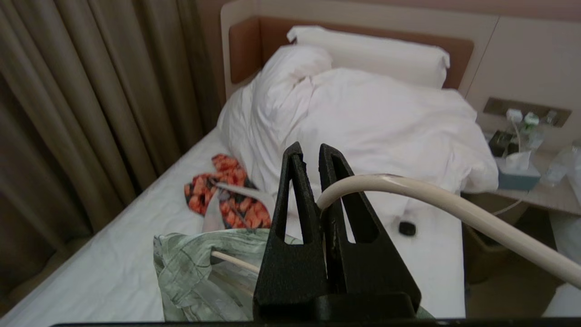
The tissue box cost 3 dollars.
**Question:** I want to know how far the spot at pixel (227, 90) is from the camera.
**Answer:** 157.3cm

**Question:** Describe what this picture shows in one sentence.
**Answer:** A black gripper holds a pale cable above a bed with rumpled white bedding, an orange and black patterned cloth and a green bag, with curtains on the left and a cluttered bedside surface on the right.

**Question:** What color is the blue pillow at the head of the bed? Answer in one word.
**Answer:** White

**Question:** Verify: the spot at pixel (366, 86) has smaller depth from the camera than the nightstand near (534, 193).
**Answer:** yes

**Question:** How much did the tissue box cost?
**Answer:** 3 dollars

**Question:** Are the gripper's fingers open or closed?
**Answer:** Nearly closed, around a cable

